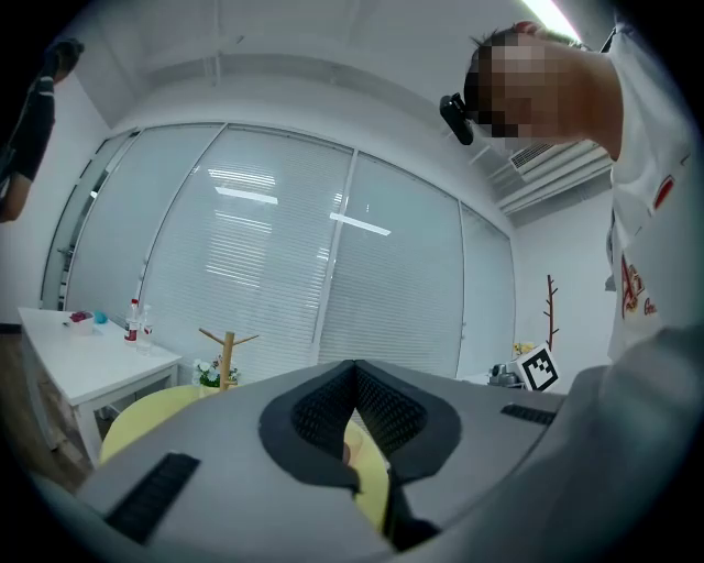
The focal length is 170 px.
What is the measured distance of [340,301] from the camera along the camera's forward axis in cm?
90.8

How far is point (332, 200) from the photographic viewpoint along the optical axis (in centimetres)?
100.2

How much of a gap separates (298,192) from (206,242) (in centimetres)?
61.9

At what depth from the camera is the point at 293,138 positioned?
39.37 inches

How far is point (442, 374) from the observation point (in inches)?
40.20

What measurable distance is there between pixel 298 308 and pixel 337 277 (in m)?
0.27

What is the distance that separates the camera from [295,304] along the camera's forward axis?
84.2 cm

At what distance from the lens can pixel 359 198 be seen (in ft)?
3.47

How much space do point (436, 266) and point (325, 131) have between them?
140.0cm

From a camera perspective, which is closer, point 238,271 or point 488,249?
point 238,271

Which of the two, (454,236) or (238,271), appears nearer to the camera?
(238,271)

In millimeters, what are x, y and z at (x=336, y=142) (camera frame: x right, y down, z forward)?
(-120, -1067, 1056)

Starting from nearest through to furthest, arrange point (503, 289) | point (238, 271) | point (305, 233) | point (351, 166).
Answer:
1. point (238, 271)
2. point (305, 233)
3. point (351, 166)
4. point (503, 289)

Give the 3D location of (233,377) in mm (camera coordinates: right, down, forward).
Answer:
(-448, 369, 499)

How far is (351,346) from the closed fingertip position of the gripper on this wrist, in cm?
83.5

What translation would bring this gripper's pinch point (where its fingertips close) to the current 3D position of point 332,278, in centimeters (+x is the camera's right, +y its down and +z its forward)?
(-11.4, -6.5, 80.7)

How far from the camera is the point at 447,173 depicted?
1.43 m

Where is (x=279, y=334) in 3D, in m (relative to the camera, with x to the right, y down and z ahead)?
(-0.369, 0.279, 0.793)

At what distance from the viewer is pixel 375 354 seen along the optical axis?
35.93 inches

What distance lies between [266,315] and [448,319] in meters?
1.19

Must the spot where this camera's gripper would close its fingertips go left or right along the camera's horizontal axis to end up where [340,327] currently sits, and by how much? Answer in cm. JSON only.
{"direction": "left", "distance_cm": 7.0}

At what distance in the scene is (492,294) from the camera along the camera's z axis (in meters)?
1.33

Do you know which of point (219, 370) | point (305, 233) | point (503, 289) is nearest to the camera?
point (219, 370)

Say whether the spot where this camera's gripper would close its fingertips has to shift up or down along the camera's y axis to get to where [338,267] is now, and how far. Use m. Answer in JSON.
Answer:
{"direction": "up", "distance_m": 0.128}

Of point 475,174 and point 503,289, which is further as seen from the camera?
point 475,174

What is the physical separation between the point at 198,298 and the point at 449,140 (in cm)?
301.1

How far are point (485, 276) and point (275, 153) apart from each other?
204.6 cm
